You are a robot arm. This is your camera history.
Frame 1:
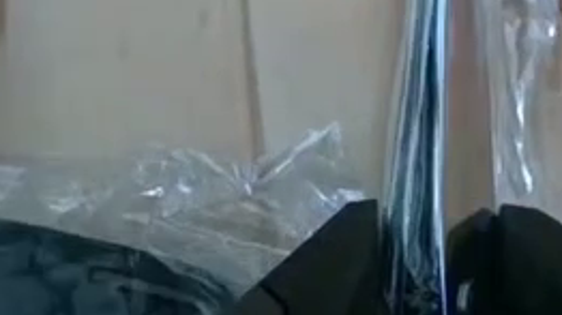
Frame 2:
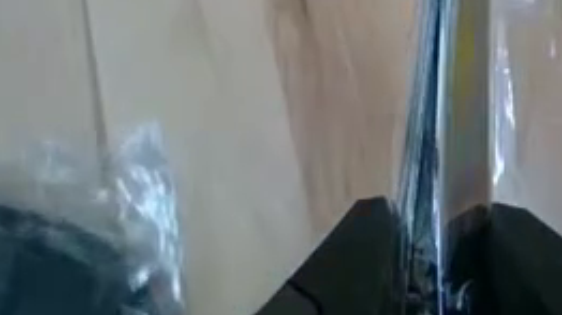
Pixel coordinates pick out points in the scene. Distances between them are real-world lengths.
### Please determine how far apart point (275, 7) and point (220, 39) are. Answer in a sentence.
A string stretched from point (275, 7) to point (220, 39) would measure 0.017 m.

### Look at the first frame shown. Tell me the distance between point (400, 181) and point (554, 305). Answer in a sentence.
A string stretched from point (400, 181) to point (554, 305) would measure 0.037 m.

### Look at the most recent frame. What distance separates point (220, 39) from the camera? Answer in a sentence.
The distance between the camera and point (220, 39) comes out to 0.178 m.

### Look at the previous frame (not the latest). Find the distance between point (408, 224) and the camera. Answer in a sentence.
Looking through the camera, point (408, 224) is about 0.106 m away.

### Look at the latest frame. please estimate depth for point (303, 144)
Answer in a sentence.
Relative to the camera, point (303, 144) sits at a depth of 0.171 m.

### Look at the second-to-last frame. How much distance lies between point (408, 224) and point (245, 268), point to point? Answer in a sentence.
The Euclidean distance from point (408, 224) to point (245, 268) measures 0.027 m.

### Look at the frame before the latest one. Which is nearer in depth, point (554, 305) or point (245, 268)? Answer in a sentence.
Comparing point (554, 305) with point (245, 268), the nearer to the camera is point (554, 305).

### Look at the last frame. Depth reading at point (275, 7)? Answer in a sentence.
Point (275, 7) appears at a camera distance of 0.179 m.

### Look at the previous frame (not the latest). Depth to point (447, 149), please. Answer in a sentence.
The estimated depth of point (447, 149) from the camera is 0.108 m.

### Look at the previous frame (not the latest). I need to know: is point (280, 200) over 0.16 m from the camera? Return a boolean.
false

